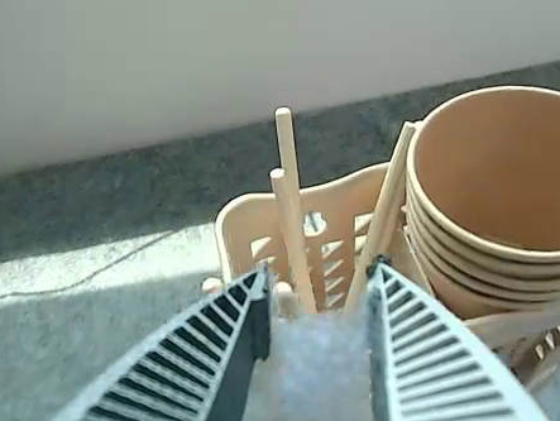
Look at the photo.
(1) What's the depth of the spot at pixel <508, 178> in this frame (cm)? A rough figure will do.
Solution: 23cm.
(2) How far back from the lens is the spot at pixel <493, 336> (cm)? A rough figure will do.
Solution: 20cm.
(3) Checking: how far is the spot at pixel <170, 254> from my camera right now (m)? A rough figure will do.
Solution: 0.42m.
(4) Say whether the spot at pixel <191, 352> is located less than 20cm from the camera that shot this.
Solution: Yes.
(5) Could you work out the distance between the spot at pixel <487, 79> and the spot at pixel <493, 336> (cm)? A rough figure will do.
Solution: 36cm.
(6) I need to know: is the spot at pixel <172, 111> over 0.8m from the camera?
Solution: No.
